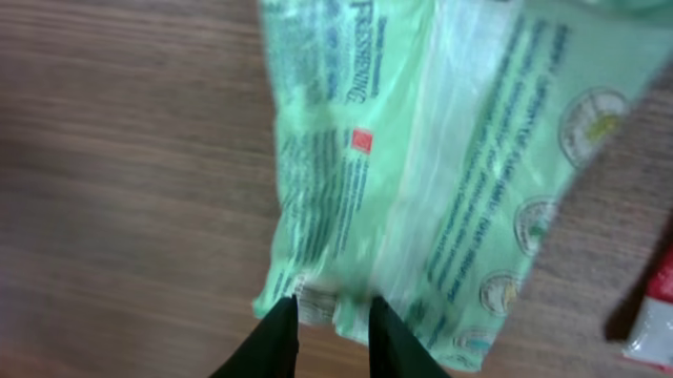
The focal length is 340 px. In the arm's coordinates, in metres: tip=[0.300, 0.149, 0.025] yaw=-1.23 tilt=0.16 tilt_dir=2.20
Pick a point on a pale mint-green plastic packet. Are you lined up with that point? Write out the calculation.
Pale mint-green plastic packet: at (454, 99)
Where the gripper would land: (340, 278)
Offset right in the image: about 0.027 m
Offset up in the image: about 0.055 m
Image right, in the arm's axes = (cos(yaw), sin(yaw)) = (cos(-1.23), sin(-1.23)) = (0.334, -0.942)
Image up, in the arm's axes = (-sin(yaw), cos(yaw)) = (0.942, 0.334)
Move = offset right * image right + offset up * image up = 0.027 * (0.334, -0.942) + 0.055 * (0.942, 0.334) = (0.061, -0.007) m
New position = tip + move = (0.300, 0.149) + (0.061, -0.007) = (0.361, 0.142) m
Distance to move = sqrt(0.061^2 + (-0.007)^2) = 0.061 m
Lined up (within 0.02 m)? 0.061 >= 0.02, so no
